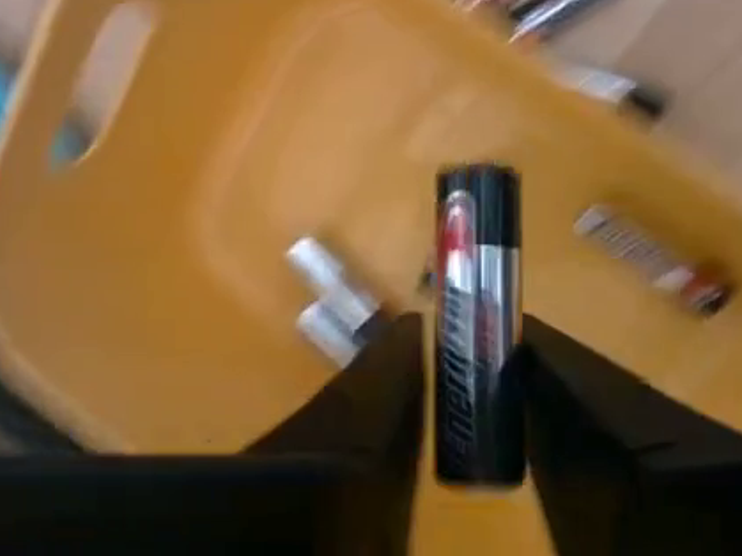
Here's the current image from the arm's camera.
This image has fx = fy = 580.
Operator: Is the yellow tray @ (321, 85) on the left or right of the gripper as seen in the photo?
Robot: left
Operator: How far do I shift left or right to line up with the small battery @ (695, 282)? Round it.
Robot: 8 cm to the right
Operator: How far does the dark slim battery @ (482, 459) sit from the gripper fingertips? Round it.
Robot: about 3 cm
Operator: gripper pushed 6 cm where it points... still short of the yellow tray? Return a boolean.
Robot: true
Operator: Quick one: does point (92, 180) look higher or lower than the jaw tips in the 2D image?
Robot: higher
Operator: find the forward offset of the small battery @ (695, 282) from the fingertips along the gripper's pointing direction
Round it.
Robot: about 7 cm
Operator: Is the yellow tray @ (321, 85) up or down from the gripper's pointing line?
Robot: up
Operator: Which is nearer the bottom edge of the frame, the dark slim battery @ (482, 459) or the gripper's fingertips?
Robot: the dark slim battery @ (482, 459)
